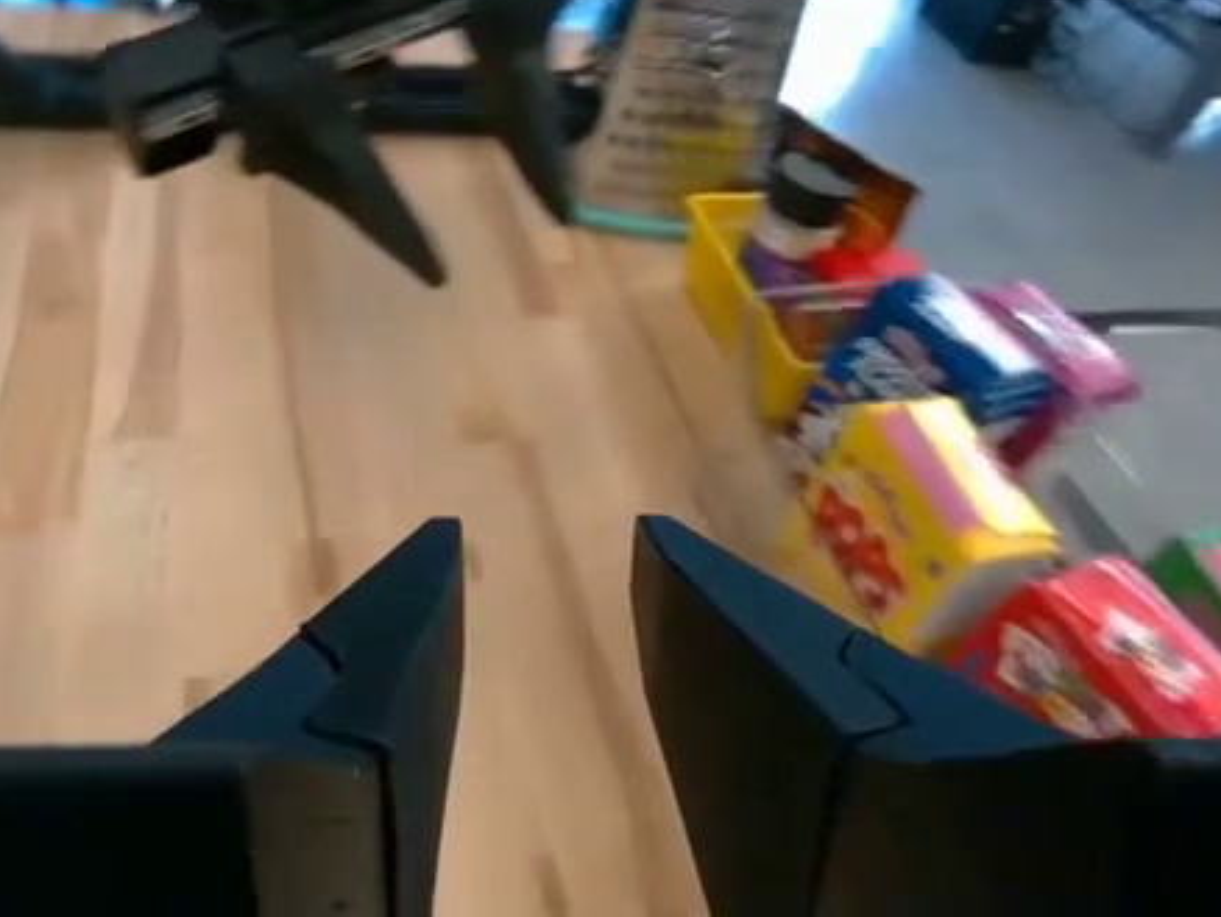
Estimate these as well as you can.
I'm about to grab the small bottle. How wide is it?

around 0.043 m

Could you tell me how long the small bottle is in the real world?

around 0.072 m

